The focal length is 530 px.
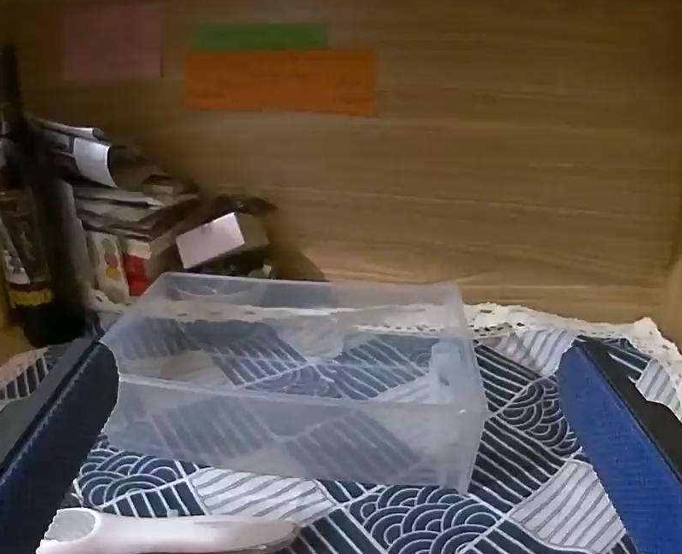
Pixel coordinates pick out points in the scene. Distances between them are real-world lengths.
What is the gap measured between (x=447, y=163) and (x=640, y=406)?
435 mm

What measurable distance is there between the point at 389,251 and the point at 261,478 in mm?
286

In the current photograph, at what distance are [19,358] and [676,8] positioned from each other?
704 mm

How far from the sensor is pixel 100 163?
1.460ft

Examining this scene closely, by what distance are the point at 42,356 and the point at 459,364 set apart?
373 millimetres

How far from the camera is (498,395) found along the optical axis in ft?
1.363

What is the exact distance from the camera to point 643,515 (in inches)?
2.85

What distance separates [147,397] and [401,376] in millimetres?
215

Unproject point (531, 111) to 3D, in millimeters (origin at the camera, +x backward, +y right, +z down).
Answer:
(-453, 180, -151)

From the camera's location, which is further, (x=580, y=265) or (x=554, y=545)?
(x=580, y=265)

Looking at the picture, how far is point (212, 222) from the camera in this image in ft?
1.640

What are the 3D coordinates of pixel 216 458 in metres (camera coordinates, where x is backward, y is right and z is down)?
(-0.335, -0.083, 0.125)

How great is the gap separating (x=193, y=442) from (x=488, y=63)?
402 millimetres

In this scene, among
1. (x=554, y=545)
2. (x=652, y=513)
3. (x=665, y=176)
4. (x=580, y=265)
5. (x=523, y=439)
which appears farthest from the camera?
(x=580, y=265)

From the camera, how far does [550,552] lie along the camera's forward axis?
0.865 feet

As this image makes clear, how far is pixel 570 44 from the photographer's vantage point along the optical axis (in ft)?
1.361

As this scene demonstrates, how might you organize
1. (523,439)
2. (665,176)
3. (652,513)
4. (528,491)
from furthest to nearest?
1. (665,176)
2. (523,439)
3. (528,491)
4. (652,513)

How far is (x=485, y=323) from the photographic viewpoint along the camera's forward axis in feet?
1.608

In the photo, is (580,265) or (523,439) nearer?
(523,439)

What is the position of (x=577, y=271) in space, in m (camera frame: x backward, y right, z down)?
(-0.505, 0.243, 0.000)

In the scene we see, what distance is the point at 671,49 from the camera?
0.388 metres

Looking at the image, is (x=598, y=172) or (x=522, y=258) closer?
(x=598, y=172)

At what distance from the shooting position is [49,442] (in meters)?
0.078
